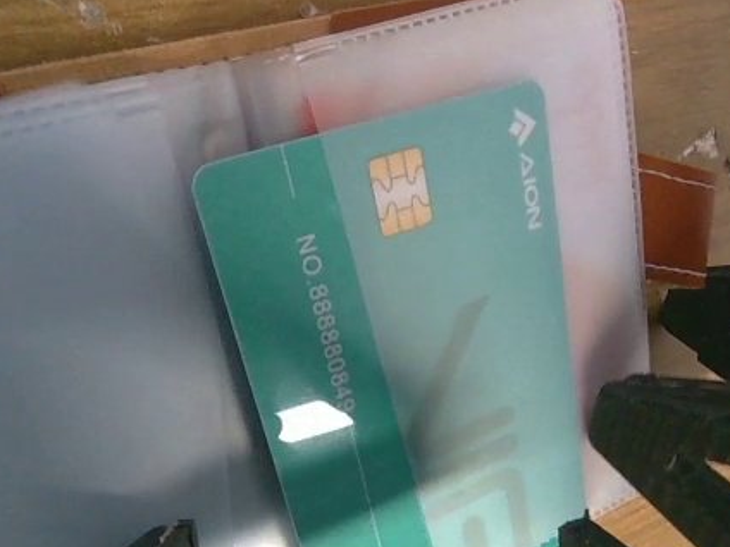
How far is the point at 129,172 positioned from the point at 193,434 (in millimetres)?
36

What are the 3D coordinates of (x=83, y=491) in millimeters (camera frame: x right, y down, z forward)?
(-37, 29, 87)

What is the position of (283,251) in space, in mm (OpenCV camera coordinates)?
(-11, -3, 89)

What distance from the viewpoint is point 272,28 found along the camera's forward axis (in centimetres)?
9.7

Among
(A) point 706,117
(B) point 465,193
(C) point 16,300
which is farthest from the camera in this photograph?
(A) point 706,117

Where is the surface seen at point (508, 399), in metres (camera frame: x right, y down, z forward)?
(0.024, 0.021, 0.112)

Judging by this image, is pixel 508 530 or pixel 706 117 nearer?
pixel 508 530

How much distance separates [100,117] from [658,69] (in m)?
0.108

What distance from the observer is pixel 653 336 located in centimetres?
14.8

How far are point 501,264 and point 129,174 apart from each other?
5.6 centimetres

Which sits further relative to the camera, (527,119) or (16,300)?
(527,119)

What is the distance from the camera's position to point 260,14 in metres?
0.096

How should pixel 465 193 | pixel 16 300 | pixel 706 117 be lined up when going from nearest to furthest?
pixel 16 300 → pixel 465 193 → pixel 706 117

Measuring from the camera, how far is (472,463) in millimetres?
110

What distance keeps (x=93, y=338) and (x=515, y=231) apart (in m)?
0.063

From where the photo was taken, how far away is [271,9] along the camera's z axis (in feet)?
0.318

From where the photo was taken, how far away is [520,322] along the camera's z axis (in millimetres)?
110

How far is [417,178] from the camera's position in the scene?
9.6cm

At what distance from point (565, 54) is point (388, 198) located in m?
0.039

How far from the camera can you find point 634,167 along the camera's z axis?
11.9cm

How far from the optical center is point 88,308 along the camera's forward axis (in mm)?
84

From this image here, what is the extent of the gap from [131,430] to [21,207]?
0.103 ft

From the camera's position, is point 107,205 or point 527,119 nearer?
point 107,205
